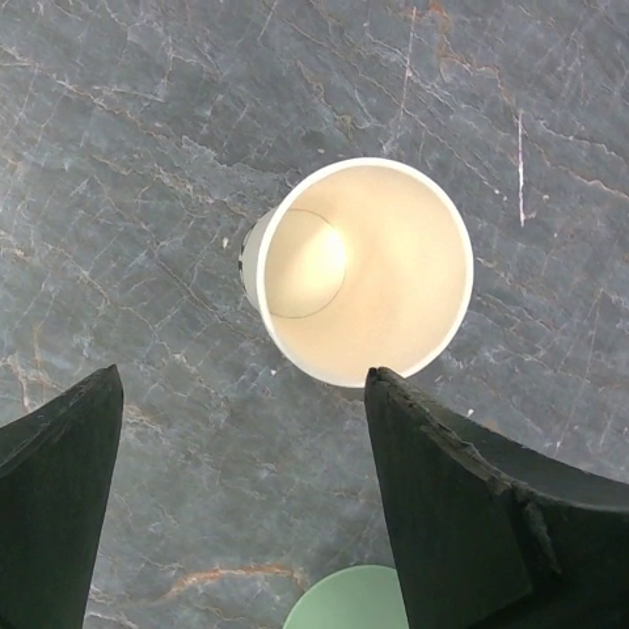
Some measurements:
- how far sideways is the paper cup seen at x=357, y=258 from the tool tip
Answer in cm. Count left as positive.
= -6.2
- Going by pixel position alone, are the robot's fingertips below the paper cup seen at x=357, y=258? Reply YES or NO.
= YES.
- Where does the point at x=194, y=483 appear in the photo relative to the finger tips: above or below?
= Below.
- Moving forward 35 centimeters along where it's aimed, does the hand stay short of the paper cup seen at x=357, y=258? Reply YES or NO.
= NO.
